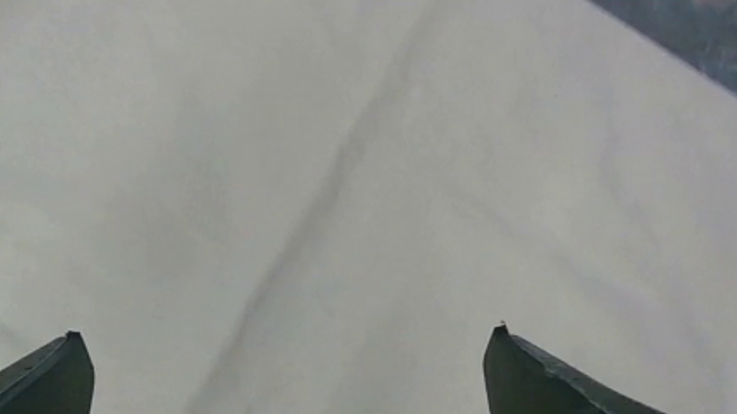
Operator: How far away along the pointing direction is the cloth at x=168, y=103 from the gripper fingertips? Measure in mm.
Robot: 199
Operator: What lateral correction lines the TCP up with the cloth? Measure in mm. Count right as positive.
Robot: -58
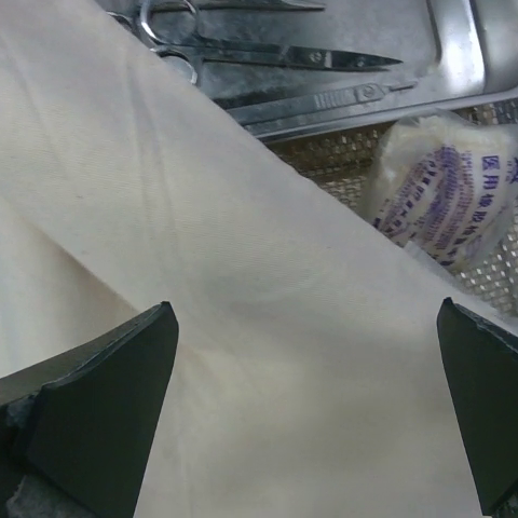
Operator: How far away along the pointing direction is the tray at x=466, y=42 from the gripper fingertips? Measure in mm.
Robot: 201
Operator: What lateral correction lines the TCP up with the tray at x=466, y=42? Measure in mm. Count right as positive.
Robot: +97
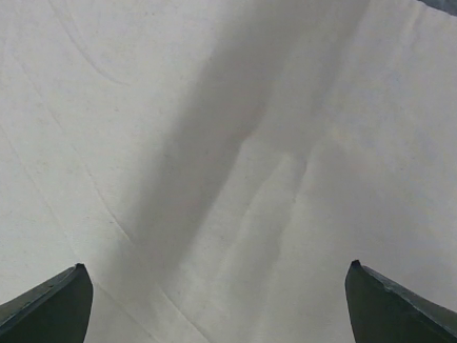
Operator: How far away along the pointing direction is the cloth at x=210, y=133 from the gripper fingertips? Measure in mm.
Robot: 127
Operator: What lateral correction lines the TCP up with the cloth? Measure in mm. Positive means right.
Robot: -5
